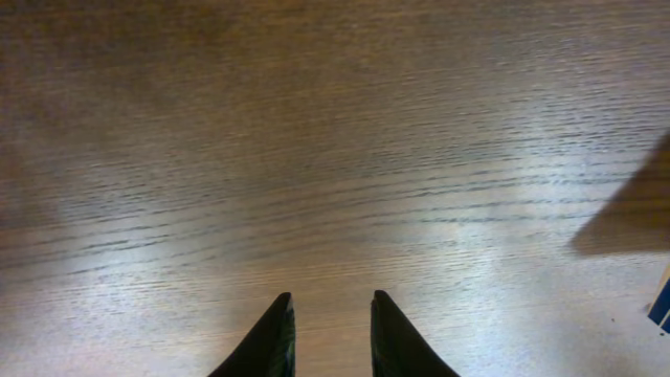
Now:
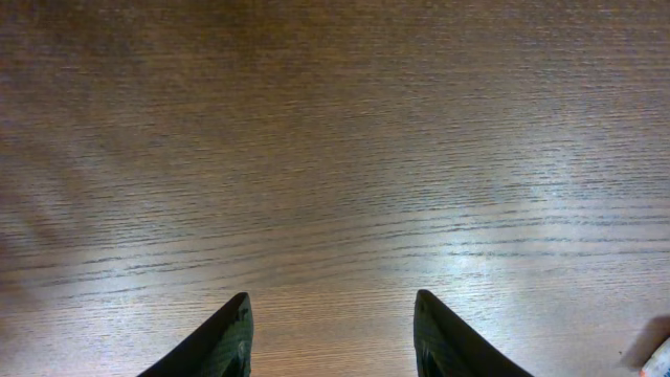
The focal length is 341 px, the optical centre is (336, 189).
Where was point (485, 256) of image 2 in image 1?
[458, 222]
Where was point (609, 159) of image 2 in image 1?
[587, 109]
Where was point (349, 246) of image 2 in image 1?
[310, 216]
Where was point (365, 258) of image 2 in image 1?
[329, 228]
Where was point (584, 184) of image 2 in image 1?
[561, 139]
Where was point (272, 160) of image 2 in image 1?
[215, 126]
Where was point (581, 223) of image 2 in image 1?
[560, 182]
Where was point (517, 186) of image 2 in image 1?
[486, 144]
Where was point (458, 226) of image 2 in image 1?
[425, 191]
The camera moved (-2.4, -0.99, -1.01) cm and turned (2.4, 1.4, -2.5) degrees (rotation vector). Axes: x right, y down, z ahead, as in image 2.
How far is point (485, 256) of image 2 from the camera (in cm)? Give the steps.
In image 1: (458, 222)
Lens distortion: small
Corrected for the turn = (458, 222) rotated by (-2.4, -1.4, 2.5) degrees = (447, 241)
Parallax in x = 447 - 485 = -38 px
Pixels from centre = 447 - 336 = 111 px
Depth = (focal length * move right - pixels from centre * move ahead) / parallax = (341 * (-2.4) - 111 * (-1.01)) / (-38) = (-818.4 - (-112.11)) / (-38) = -706.29 / (-38) = 18.6 cm
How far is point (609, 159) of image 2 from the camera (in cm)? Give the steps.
In image 1: (587, 109)
Lens distortion: small
Corrected for the turn = (587, 109) rotated by (-2.4, -1.4, 2.5) degrees = (575, 136)
Parallax in x = 575 - 609 = -34 px
Pixels from centre = 575 - 336 = 239 px
Depth = (focal length * move right - pixels from centre * move ahead) / parallax = (341 * (-2.4) - 239 * (-1.01)) / (-34) = (-818.4 - (-241.39)) / (-34) = -577.01 / (-34) = 17.0 cm
